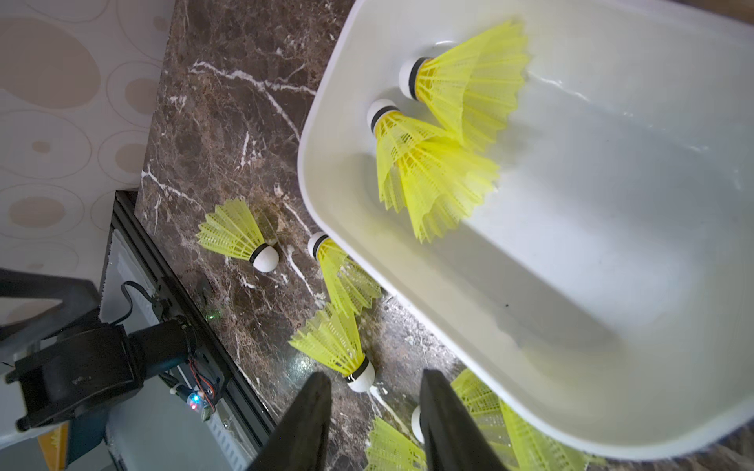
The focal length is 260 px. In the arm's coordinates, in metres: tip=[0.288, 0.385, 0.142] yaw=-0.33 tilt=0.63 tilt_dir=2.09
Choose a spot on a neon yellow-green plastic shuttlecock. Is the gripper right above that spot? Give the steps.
Neon yellow-green plastic shuttlecock: at (352, 287)
Going straight down, the gripper lands at: (430, 323)
Gap right in the image ≈ -0.073 m
Gap up in the image ≈ 0.004 m
Image right, in the arm's axes = (cos(yaw), sin(yaw)) = (cos(-0.33), sin(-0.33)) = (0.946, -0.324)
Image up, in the arm's axes = (-sin(yaw), cos(yaw)) = (0.324, 0.946)
Move = gap right * image right + gap up * image up = -0.073 * (0.946, -0.324) + 0.004 * (0.324, 0.946) = (-0.068, 0.027) m
Target = tip + move = (0.288, 0.385) + (-0.068, 0.027) = (0.220, 0.412) m
Length of the move = sqrt((-0.068)^2 + 0.027^2) = 0.073 m
Lined up (within 0.02 m)? 0.073 >= 0.02, so no
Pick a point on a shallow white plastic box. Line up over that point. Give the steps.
Shallow white plastic box: at (585, 291)
Going straight down, the gripper lands at: (430, 323)
Gap right in the image ≈ 0.081 m
Gap up in the image ≈ 0.013 m
Image right, in the arm's axes = (cos(yaw), sin(yaw)) = (cos(-0.33), sin(-0.33)) = (0.946, -0.324)
Image up, in the arm's axes = (-sin(yaw), cos(yaw)) = (0.324, 0.946)
Move = gap right * image right + gap up * image up = 0.081 * (0.946, -0.324) + 0.013 * (0.324, 0.946) = (0.081, -0.014) m
Target = tip + move = (0.288, 0.385) + (0.081, -0.014) = (0.369, 0.371) m
Length of the move = sqrt(0.081^2 + (-0.014)^2) = 0.082 m
Lined up before moving (within 0.02 m)? 0.082 >= 0.02, so no
